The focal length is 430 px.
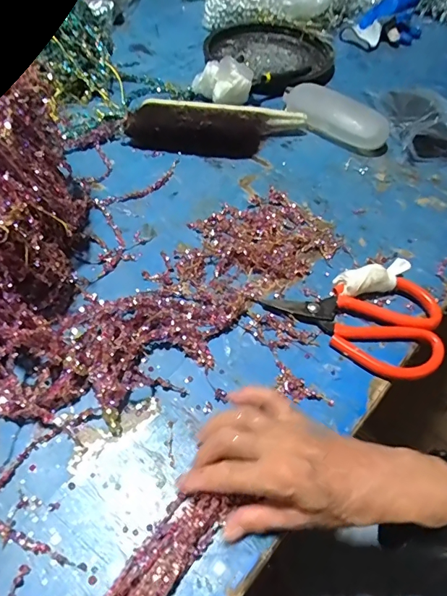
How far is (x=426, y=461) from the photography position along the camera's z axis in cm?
30.1

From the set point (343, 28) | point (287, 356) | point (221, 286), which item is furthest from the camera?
point (343, 28)

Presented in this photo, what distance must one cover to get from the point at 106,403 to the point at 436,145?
54.9 centimetres

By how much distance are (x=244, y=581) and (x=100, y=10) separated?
0.93m

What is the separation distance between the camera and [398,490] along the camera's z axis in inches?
11.16

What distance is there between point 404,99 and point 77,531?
2.347 ft

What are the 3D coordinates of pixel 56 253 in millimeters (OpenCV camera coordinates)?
(-159, -42, 406)

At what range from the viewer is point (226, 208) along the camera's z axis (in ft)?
1.71

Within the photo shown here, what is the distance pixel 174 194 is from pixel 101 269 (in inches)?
5.90

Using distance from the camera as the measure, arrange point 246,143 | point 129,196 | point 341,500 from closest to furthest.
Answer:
point 341,500 → point 129,196 → point 246,143

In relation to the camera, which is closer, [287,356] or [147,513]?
[147,513]

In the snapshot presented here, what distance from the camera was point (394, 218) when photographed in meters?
0.54

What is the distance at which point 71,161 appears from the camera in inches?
22.43

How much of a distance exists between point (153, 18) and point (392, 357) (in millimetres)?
817

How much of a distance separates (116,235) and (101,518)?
11.39 inches

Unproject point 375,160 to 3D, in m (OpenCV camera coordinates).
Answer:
(0.212, -0.192, 0.595)

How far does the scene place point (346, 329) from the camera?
0.42 m

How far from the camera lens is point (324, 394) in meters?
0.38

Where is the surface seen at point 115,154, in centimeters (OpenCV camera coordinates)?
(-14.7, -19.5, 57.8)

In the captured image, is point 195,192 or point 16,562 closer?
point 16,562

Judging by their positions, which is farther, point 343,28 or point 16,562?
point 343,28

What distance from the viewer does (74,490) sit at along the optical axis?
328 millimetres

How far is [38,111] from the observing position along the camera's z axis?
0.60 metres
